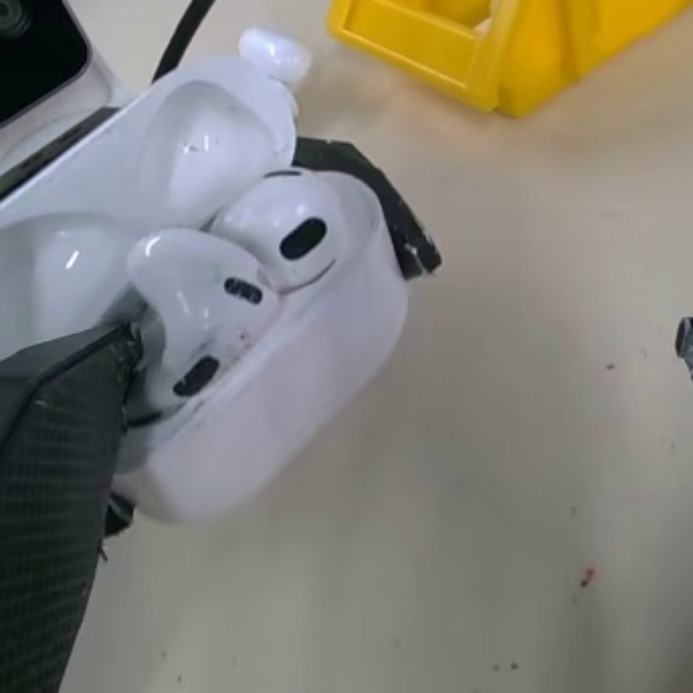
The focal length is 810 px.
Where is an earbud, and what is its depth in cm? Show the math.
Position in the image: (289, 223)
Endpoints: (251, 189), (329, 268)
Size in pixels = sqrt((329 - 251)^2 + (268 - 189)^2) = 111 px
True size ≈ 1.6 cm
Depth = focal length * true size / size in pixels = 810 * 1.6 / 111 = 11.7 cm
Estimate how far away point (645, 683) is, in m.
0.180
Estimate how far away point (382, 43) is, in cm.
37.4
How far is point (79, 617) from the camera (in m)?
0.080
